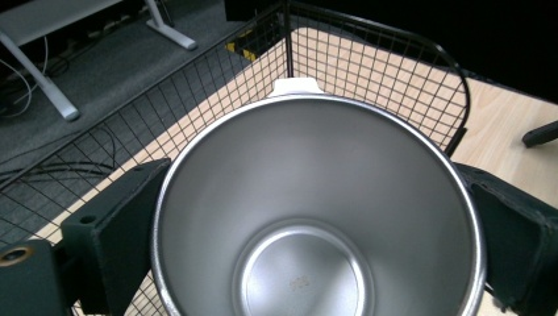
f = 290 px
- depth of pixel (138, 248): 0.074 m
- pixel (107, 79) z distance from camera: 1.712 m
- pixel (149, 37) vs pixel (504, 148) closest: Pixel (504, 148)
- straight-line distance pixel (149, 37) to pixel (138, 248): 2.272 m
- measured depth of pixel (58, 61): 1.883 m
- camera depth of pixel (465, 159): 0.354 m
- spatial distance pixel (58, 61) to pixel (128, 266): 2.406 m
